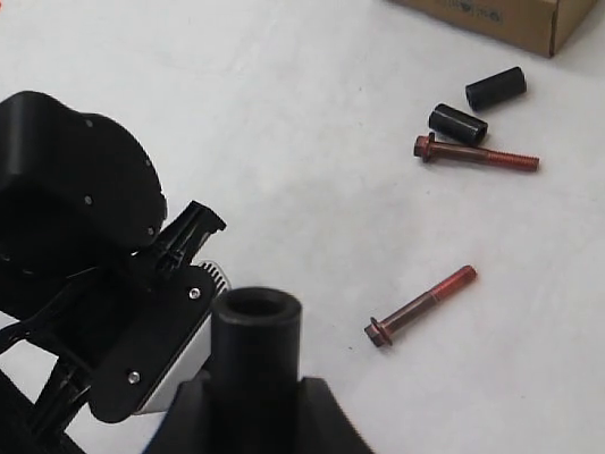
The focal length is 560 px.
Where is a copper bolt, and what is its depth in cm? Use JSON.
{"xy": [379, 331], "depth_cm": 34.3}
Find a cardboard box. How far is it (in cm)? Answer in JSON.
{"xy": [538, 25], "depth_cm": 35.3}
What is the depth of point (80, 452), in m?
0.411
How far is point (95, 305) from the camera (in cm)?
24.4
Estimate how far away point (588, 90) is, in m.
0.356
